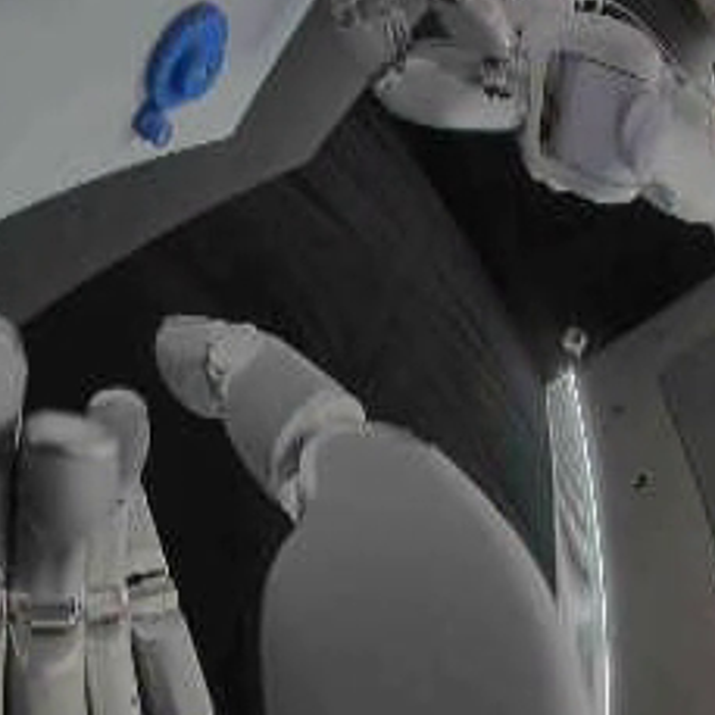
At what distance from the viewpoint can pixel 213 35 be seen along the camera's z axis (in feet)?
0.773

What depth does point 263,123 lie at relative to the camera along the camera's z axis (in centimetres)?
49.7

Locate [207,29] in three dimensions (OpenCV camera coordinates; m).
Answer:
(-0.076, -0.166, 0.228)

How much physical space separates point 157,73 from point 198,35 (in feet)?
0.100

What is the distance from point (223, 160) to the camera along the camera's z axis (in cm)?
46.8

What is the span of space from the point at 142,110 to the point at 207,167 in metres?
0.205

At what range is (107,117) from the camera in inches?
8.55

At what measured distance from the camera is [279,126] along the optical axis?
557mm

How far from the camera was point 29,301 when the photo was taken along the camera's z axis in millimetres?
271

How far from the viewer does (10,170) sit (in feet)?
0.543

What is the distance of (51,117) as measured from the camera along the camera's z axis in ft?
0.564

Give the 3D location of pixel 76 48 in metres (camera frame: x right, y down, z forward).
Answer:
(-0.119, -0.130, 0.159)

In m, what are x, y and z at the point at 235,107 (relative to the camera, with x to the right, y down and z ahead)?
(-0.102, -0.197, 0.381)

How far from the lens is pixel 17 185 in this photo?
17.7 centimetres
